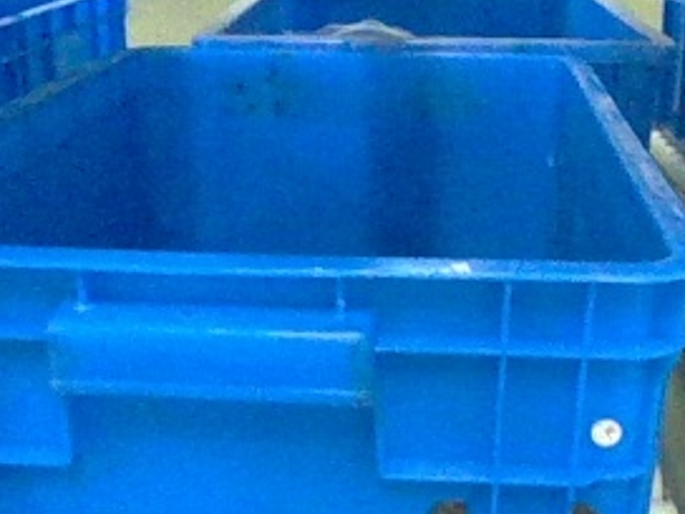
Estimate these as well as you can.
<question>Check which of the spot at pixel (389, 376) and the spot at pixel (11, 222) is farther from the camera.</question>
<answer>The spot at pixel (11, 222)</answer>
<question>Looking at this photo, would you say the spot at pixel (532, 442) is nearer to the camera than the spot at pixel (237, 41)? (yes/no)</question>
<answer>Yes</answer>
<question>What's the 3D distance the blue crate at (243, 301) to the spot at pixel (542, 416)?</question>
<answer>10.5 cm</answer>
